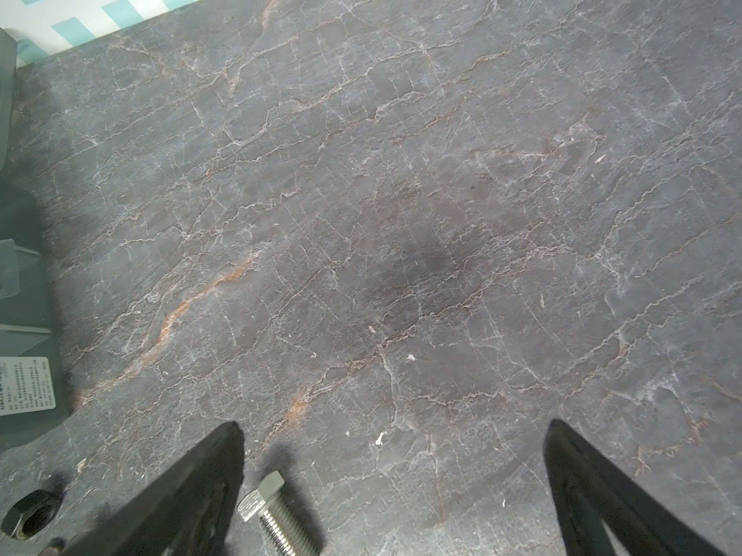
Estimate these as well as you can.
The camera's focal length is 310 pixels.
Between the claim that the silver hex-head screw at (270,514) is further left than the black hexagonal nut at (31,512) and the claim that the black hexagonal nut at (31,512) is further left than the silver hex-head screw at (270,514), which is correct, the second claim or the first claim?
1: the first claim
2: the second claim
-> 2: the second claim
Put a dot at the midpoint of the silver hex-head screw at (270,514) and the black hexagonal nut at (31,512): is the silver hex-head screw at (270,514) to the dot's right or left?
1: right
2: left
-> 1: right
